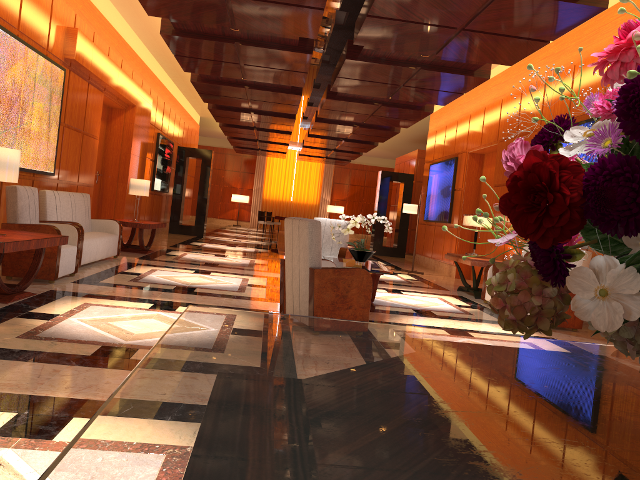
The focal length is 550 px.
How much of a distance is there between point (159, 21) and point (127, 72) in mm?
1210

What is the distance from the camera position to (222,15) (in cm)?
674

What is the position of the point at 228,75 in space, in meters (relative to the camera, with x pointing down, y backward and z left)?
(-2.52, -9.80, 1.62)

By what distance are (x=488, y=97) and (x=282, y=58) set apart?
452 centimetres

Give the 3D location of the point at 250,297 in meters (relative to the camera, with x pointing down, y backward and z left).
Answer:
(0.89, -6.23, 0.78)

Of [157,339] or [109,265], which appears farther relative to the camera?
[109,265]

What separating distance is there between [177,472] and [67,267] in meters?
5.98

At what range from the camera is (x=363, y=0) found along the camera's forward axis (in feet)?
26.4

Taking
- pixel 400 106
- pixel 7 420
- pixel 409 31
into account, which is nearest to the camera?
pixel 7 420

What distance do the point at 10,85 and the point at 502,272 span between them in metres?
6.57

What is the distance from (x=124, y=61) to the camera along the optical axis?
33.7 ft

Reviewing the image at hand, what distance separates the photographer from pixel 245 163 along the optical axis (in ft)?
89.9

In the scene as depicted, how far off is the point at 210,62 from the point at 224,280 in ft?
12.6

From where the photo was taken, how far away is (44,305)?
15.1ft

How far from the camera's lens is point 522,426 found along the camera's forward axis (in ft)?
2.58

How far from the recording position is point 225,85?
35.1ft

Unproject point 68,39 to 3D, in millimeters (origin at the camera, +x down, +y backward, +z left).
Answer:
(-2423, -7507, 3410)

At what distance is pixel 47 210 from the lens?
6765 mm

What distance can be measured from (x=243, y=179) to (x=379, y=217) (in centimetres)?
2132

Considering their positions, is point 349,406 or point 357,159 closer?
point 349,406

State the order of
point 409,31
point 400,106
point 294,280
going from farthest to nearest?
point 400,106, point 409,31, point 294,280

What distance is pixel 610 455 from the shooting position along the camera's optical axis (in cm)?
71

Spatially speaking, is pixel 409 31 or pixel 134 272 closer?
pixel 409 31
